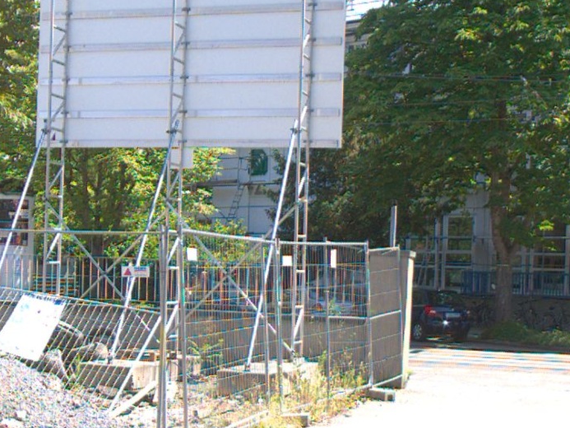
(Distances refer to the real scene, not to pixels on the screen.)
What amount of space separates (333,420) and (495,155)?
24.9 m

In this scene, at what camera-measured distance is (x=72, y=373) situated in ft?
59.0

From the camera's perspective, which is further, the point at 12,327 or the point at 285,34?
the point at 285,34

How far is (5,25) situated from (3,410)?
14.6 meters

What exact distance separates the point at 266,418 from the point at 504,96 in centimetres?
2381

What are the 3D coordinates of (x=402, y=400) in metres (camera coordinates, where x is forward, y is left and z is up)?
(17.93, -1.58, -2.38)

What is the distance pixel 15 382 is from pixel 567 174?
94.7 ft

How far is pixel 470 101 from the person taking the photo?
3668cm

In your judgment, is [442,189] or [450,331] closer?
[450,331]

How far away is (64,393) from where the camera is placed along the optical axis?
1602 centimetres

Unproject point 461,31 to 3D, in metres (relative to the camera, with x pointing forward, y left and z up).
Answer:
(36.32, -4.66, 4.63)

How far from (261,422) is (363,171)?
26849 millimetres

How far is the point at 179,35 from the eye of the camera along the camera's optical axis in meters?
20.6

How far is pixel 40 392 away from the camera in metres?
14.9

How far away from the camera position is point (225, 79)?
66.7 ft

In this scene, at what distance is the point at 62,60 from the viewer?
21.1 m

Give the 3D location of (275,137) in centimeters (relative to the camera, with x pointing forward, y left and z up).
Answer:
(2016, 15, 110)

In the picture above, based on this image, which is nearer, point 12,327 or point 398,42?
point 12,327

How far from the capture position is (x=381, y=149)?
39747mm

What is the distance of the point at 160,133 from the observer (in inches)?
814

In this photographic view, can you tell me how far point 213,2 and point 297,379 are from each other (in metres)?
5.98

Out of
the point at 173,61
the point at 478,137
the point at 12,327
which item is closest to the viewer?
the point at 12,327

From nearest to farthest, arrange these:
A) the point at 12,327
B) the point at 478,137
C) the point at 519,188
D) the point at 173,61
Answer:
the point at 12,327 < the point at 173,61 < the point at 478,137 < the point at 519,188
